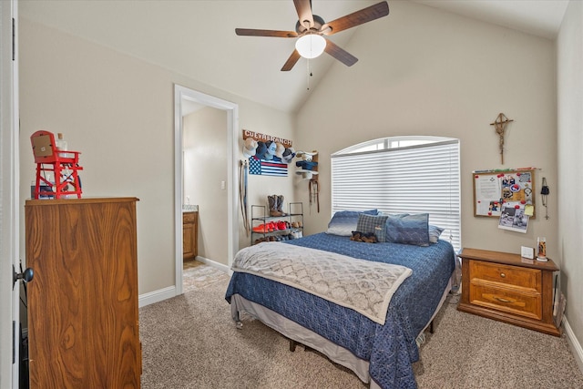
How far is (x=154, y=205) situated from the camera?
2918 millimetres

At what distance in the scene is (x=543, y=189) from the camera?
2537 millimetres

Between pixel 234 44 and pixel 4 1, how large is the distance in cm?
273

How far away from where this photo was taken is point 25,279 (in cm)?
83

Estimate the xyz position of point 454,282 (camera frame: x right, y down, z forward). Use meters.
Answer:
(1.83, 0.99, 2.88)

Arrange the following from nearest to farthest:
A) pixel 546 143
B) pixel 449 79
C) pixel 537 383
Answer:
1. pixel 537 383
2. pixel 546 143
3. pixel 449 79

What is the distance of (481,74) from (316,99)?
2305 mm

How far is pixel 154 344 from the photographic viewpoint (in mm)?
2094

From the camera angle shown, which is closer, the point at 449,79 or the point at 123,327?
the point at 123,327

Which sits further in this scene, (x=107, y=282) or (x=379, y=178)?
(x=379, y=178)

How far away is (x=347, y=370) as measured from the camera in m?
1.77

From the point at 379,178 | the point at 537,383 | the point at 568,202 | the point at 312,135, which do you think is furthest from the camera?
the point at 312,135

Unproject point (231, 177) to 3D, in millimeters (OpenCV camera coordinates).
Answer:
(-873, -253, 3748)

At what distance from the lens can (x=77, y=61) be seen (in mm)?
2385

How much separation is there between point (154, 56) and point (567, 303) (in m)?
4.63

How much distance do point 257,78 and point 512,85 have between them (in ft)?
10.00

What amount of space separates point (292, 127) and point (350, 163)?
1.32 meters

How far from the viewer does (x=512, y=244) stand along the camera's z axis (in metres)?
2.75

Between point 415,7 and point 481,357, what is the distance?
12.7 feet

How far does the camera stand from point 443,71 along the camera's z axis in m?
3.13

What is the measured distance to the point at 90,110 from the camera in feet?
8.08

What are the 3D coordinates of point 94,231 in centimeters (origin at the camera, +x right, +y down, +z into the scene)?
(-86, 16, 112)
